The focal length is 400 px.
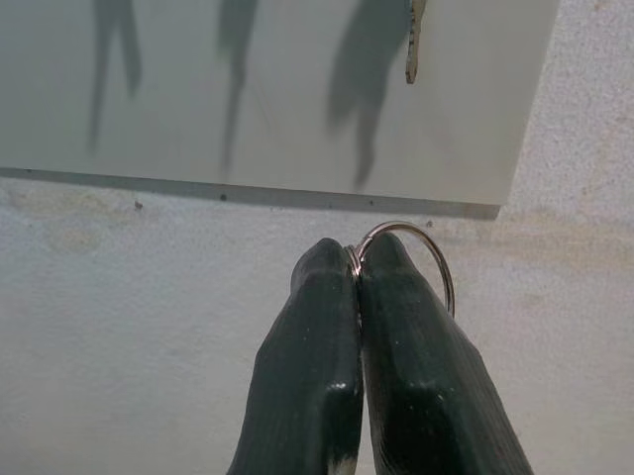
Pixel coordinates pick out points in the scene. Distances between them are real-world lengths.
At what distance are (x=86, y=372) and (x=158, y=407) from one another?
6.0cm

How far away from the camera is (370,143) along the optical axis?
0.200m

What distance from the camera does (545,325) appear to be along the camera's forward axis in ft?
0.781

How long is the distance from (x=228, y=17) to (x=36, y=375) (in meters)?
0.305

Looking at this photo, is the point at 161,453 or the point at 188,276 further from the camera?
the point at 161,453

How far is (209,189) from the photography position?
0.226 metres

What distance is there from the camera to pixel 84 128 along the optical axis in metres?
0.218

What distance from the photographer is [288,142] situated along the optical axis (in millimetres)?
205

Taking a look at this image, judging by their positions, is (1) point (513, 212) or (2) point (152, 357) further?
(2) point (152, 357)

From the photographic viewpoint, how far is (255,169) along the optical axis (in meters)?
0.215

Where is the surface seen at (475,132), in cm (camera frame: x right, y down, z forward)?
(7.6, -4.9, 19.1)

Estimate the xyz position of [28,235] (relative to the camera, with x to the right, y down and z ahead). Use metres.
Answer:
(-0.184, 0.000, 0.258)

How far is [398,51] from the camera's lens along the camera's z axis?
17.9 cm

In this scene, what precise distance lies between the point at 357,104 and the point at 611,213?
0.464ft

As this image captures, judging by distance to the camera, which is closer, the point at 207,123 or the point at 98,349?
the point at 207,123

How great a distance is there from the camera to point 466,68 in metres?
0.179

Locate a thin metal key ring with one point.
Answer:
[402,225]

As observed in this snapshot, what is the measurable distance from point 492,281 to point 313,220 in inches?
4.25
